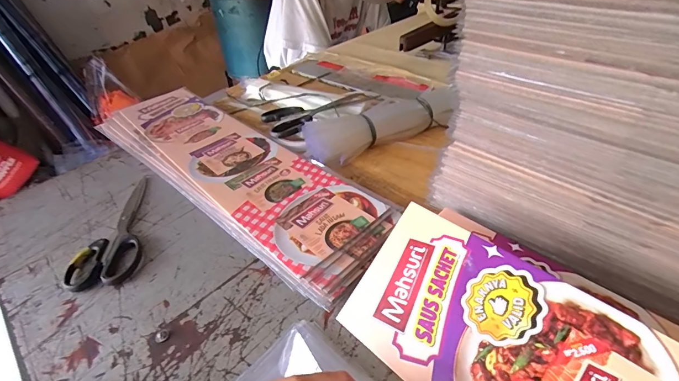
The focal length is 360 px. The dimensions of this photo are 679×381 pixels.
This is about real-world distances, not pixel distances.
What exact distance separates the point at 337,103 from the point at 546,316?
441 millimetres

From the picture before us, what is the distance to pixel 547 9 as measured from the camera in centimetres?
24.0

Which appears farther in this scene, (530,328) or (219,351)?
(219,351)

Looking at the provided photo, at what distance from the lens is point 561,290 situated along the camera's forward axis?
0.245 m

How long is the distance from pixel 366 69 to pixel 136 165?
468 mm

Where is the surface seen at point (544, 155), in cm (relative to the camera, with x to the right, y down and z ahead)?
(16.9, -2.9, 29.7)

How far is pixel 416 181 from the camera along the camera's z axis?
441mm

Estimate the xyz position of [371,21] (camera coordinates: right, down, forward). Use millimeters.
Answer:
(105, -558, 1181)

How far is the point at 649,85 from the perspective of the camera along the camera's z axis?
221 millimetres

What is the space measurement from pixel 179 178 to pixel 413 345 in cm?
37.6

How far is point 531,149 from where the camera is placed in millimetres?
302

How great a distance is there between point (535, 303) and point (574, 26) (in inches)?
7.36

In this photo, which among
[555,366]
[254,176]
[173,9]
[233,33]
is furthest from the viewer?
[173,9]

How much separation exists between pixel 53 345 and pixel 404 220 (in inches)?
13.26

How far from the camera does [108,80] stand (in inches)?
83.76

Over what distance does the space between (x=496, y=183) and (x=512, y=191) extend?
0.050 feet

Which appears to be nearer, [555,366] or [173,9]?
[555,366]

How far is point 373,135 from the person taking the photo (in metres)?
0.497

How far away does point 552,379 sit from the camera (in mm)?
231

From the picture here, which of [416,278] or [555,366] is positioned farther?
[416,278]

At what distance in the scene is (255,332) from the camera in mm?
318

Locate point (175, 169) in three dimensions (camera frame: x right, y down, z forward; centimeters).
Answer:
(-23.3, -3.0, 51.0)

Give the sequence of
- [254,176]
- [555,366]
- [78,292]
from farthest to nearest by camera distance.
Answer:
[254,176] → [78,292] → [555,366]
